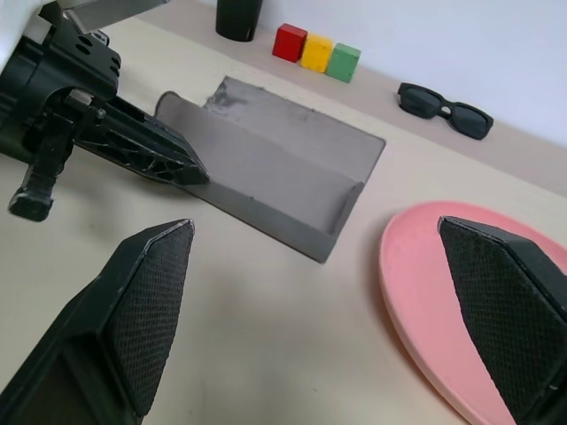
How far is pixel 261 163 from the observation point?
0.844ft

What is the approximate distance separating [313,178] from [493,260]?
0.624ft

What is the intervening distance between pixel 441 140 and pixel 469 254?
41.6 centimetres

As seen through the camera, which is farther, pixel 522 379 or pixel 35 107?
pixel 35 107

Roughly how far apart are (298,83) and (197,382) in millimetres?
401

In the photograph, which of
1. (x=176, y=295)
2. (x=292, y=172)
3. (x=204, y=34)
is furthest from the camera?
(x=204, y=34)

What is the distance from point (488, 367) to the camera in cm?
7.6

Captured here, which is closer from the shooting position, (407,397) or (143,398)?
(143,398)

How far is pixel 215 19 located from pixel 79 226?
1.639ft

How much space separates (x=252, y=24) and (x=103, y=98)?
424 millimetres

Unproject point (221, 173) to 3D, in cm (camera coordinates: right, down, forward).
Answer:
(-4.0, -2.7, 24.6)

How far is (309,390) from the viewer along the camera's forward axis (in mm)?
170

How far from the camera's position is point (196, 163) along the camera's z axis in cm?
22.0

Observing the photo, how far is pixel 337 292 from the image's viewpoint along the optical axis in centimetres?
21.8

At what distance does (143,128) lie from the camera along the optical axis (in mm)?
191

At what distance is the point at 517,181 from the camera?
41.3 cm

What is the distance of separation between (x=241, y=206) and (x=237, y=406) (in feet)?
0.40

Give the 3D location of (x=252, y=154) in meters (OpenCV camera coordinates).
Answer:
(-0.019, -0.042, 0.257)

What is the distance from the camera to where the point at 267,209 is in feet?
0.77

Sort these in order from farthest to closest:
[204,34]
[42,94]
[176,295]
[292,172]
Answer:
[204,34] > [292,172] > [42,94] > [176,295]

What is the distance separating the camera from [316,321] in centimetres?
19.9

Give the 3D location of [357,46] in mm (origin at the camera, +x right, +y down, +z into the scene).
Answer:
(132, -277, 584)
